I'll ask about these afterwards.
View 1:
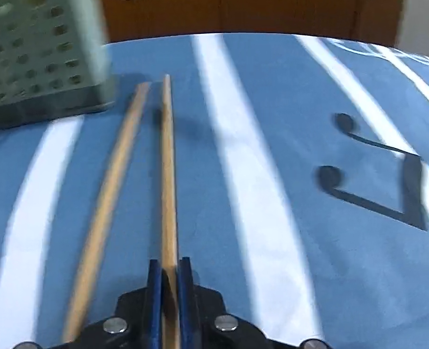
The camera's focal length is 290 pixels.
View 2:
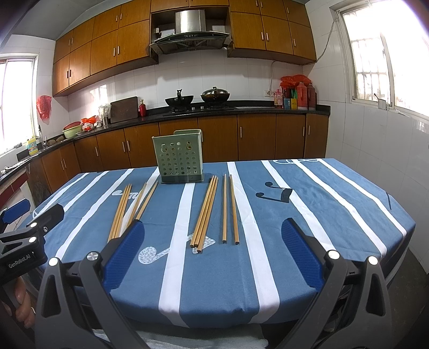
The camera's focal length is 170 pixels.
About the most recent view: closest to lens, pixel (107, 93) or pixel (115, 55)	pixel (115, 55)
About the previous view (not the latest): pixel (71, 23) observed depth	15.9 cm
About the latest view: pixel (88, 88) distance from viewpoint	165.0 cm
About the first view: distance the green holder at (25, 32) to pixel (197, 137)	14.6 cm
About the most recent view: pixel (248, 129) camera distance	157.6 cm
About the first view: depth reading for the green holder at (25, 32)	15.3 cm
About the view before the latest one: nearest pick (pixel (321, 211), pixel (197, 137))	pixel (321, 211)
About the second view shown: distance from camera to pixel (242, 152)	166.8 cm
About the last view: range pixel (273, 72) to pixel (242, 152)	128.7 cm
